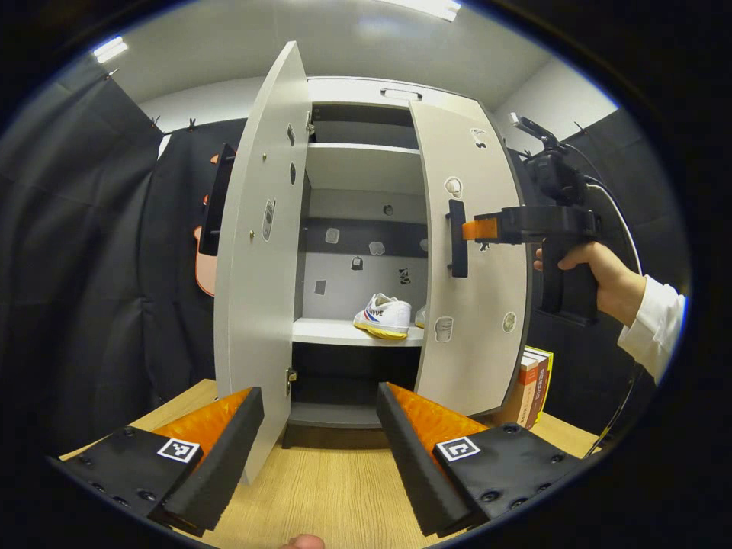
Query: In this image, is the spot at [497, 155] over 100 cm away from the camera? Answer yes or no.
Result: No
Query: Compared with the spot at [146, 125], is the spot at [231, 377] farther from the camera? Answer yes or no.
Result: No
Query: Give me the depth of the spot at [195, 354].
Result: That's 82.4 cm.
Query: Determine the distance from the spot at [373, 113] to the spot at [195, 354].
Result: Roughly 121.9 cm in a straight line.
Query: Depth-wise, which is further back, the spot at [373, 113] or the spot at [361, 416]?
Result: Probably the spot at [373, 113].
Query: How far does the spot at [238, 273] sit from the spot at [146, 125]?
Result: Best guess: 126.5 cm.
